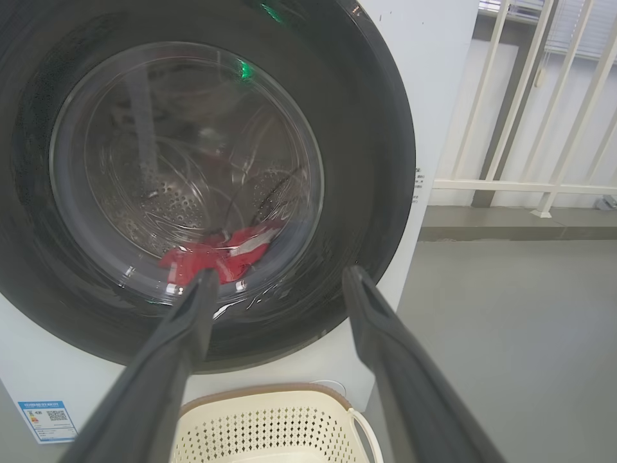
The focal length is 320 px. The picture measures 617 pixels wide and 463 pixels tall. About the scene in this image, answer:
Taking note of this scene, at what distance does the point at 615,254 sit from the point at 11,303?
2.13 m

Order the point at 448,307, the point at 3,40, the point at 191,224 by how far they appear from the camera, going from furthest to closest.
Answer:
1. the point at 448,307
2. the point at 191,224
3. the point at 3,40

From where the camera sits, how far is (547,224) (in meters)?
1.59

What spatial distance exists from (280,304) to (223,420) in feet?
0.84

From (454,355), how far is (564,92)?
1.39m

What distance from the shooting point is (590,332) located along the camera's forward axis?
96.7cm

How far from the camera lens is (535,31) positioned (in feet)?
4.37

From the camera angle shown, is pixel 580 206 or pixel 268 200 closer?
pixel 268 200

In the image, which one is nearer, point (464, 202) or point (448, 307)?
point (448, 307)

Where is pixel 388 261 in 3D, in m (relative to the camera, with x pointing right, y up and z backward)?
(0.096, -0.037, -0.386)

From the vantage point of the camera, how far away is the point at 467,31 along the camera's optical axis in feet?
1.13

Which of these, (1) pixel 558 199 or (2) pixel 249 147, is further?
(1) pixel 558 199

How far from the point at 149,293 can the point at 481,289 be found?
1.11 meters

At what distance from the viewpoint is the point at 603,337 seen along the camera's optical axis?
37.47 inches

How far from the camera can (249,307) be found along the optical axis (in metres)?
0.42

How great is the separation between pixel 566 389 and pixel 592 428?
10.3cm

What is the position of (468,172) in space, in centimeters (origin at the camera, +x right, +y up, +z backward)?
(78.6, 28.7, -160.6)

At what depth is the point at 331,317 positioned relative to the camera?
1.340 ft

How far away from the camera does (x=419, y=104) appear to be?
36.8 centimetres

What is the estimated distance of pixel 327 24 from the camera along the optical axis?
0.900 ft

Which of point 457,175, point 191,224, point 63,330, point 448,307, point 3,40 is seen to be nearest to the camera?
point 3,40

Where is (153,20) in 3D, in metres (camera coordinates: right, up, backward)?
(-0.132, 0.182, -0.260)

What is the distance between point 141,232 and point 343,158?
0.31 metres
